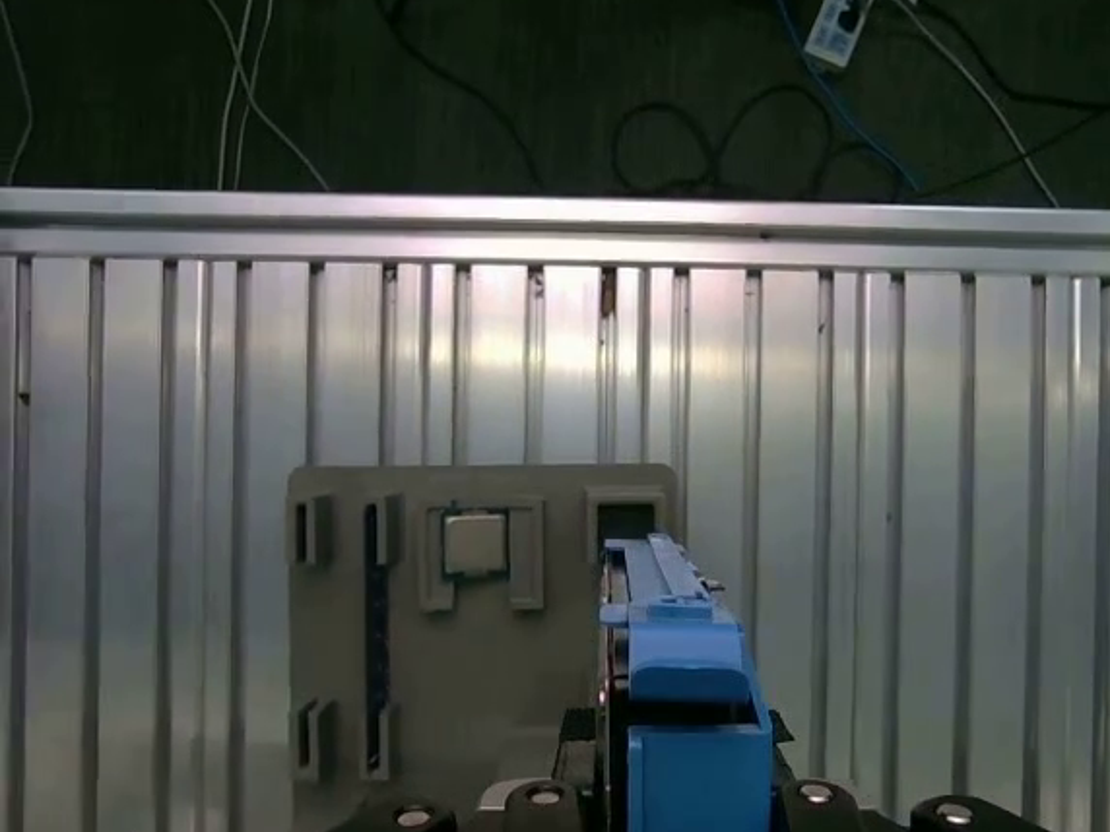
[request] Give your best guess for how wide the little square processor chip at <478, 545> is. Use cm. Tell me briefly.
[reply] 3 centimeters wide.
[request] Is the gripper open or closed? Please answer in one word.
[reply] Closed
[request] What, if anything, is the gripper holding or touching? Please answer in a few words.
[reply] A blue plastic object
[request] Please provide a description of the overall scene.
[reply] A grey fixture board with several raised holders and a small square metallic-looking piece rests on a ribbed, silver metal work surface. A blue plastic object extends from the bottom of the view, near the dark parts of the gripper. Beyond the edge of the work surface, several cables lie on a dark floor.
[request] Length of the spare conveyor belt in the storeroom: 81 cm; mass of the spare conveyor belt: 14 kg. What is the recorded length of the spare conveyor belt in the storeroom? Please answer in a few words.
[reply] 81 cm
